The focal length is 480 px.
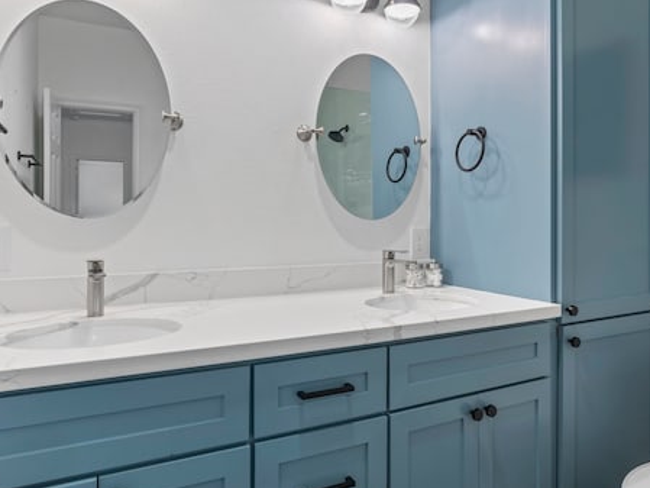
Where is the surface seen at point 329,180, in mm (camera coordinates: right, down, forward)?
(20, -256, 1943)

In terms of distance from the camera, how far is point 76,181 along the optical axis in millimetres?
1547

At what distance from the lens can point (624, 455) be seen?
5.74 feet

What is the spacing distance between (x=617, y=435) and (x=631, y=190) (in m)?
0.90

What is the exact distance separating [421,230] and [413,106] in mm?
555

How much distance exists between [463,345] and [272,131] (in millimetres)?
1039

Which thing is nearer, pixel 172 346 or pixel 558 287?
pixel 172 346

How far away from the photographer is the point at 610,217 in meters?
1.69

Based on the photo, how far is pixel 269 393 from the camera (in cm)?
113

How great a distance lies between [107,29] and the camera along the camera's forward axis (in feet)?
5.15

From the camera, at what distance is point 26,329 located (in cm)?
127

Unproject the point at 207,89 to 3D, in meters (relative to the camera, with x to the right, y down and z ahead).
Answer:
(-0.41, -0.55, 1.72)

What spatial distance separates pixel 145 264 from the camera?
163 centimetres

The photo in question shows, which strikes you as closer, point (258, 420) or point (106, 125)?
point (258, 420)

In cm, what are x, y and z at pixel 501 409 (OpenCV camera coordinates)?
(54, 50, 145)

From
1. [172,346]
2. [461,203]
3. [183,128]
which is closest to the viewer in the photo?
[172,346]

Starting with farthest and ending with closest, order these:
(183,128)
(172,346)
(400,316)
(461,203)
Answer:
(461,203) → (183,128) → (400,316) → (172,346)

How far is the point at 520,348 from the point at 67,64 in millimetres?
1668

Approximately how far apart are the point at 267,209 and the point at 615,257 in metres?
1.29

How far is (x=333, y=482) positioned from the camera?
121 centimetres

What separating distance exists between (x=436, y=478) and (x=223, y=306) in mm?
821

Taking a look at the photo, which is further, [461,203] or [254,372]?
[461,203]

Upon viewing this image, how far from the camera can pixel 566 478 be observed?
1.60 meters
